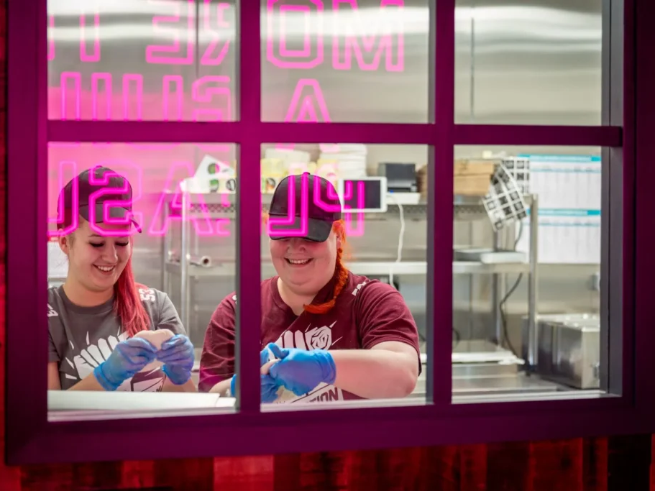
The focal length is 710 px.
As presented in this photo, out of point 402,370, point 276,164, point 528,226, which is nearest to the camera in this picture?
point 402,370

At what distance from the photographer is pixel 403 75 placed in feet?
15.1

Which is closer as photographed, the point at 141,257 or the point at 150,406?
the point at 150,406

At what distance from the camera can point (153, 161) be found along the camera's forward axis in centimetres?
419

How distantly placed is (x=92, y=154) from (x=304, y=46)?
56.7 inches

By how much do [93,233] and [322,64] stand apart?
2.32 m

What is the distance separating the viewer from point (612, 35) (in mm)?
2036

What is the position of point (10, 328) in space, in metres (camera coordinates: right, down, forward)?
(-0.75, 0.19, 1.66)

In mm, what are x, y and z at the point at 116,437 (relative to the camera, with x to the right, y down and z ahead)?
(-512, 466, 1715)

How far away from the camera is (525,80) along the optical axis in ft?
15.4

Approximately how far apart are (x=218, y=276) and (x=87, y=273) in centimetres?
137

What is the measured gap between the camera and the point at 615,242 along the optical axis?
2.02 m

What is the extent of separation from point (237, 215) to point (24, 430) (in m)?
0.72

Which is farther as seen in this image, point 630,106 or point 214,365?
point 214,365

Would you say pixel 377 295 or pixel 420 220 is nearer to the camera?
pixel 377 295

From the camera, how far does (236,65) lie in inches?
70.9

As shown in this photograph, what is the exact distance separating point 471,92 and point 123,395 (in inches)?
135

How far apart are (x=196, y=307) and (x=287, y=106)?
1.36m

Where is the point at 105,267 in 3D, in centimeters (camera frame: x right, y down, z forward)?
(-86, 8, 274)

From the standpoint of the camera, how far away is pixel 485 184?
3.99 metres

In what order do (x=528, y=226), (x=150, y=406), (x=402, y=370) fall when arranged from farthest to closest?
(x=528, y=226), (x=402, y=370), (x=150, y=406)

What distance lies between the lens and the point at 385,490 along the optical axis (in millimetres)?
1866

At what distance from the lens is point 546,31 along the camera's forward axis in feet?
15.2
